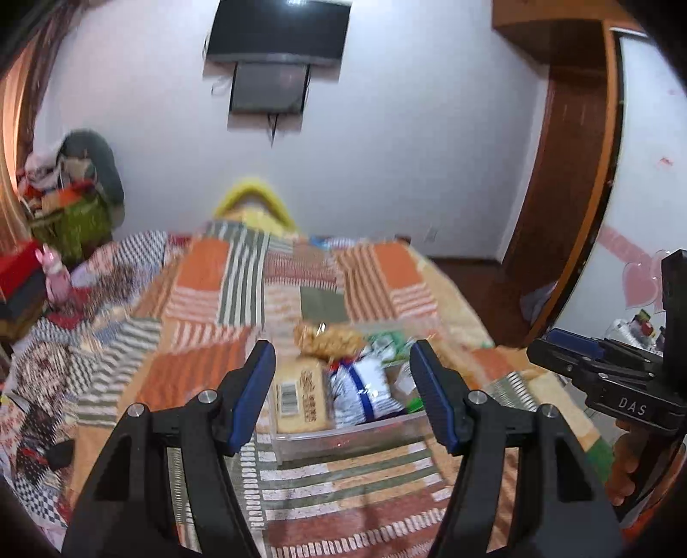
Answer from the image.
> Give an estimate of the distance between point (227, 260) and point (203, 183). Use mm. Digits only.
985
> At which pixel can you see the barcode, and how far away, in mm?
(289, 397), 234 millimetres
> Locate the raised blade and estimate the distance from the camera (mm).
no raised blade in this image
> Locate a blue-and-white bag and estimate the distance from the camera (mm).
(365, 393), 252 millimetres
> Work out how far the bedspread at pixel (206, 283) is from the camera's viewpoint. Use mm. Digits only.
570
